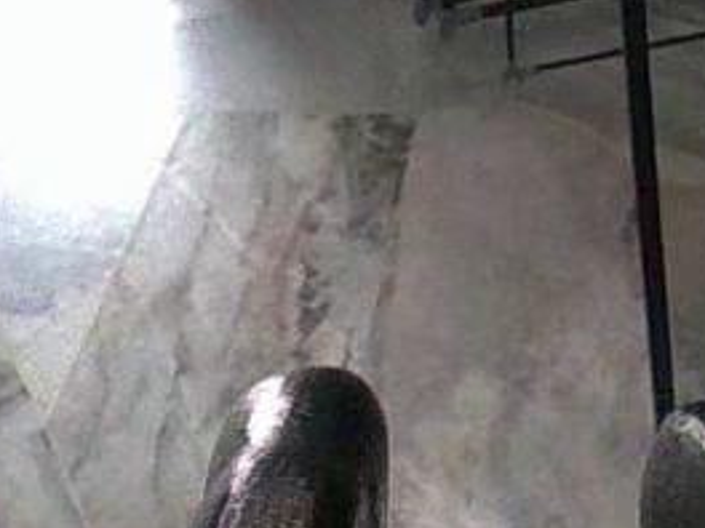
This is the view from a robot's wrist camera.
So is the surface at (425,97) further from the camera than 2.3 metres, would you say?
Answer: no
Give me the range from the camera to the surface at (204,526). Use metres. Reply in plain English.
Answer: Around 0.071 metres.
Report the depth value at the surface at (562,398). Use metres. Reply in plain English.
Answer: About 0.993 metres from the camera.
Depth reading at the surface at (698,462)? Use metres. Reply in plain English.
Answer: The surface at (698,462) sits about 0.086 metres away.
What's the depth of the surface at (383,190) in this frame? Use metres. Reply in plain English.
Answer: It's roughly 1.230 metres from the lens.
Let me know the depth of the surface at (161,204). Use metres. Reply in plain English.
Answer: Close to 1.264 metres.
I need the actual distance from the surface at (698,462) to the surface at (204,526), not the on-screen one. Use metres. Reply in plain English.
Answer: I get 0.041 metres.
In this picture, how far from the camera is the surface at (540,273)? Use metres. Reply in plain English.
Answer: Looks like 1.110 metres.
